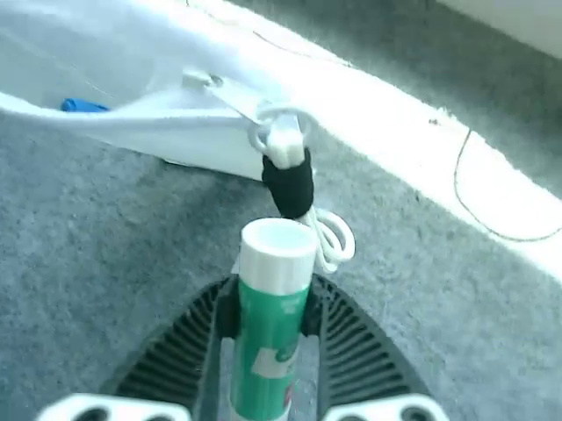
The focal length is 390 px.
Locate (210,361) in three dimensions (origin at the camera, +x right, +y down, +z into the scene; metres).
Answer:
(-0.018, 0.034, 0.090)

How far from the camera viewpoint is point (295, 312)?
0.369 feet

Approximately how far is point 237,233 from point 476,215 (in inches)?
7.41

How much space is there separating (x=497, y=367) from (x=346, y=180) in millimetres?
171

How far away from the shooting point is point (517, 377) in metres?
0.27

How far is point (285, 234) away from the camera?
0.369 feet

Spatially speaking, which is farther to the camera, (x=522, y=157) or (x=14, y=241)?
(x=522, y=157)

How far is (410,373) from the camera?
8.5 centimetres

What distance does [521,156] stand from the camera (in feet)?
1.10

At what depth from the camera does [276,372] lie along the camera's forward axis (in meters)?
0.12

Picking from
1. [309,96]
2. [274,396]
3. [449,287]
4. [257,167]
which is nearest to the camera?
[274,396]

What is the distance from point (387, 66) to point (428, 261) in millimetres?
189

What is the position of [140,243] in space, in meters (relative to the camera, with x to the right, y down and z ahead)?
(-0.116, 0.025, 0.303)

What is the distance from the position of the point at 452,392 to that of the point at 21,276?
316 mm

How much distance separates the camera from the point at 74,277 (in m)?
0.29

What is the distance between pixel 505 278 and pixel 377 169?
0.413 ft

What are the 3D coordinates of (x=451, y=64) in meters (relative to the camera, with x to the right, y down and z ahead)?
(0.150, -0.137, 0.372)

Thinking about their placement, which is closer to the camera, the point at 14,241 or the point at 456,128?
the point at 14,241

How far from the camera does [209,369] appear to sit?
8.8 centimetres

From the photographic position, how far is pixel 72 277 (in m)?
0.29

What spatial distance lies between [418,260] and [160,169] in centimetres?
21.8

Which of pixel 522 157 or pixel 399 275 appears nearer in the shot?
pixel 399 275

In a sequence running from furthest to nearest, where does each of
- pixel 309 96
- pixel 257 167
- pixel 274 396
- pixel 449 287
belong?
pixel 309 96 > pixel 257 167 > pixel 449 287 > pixel 274 396
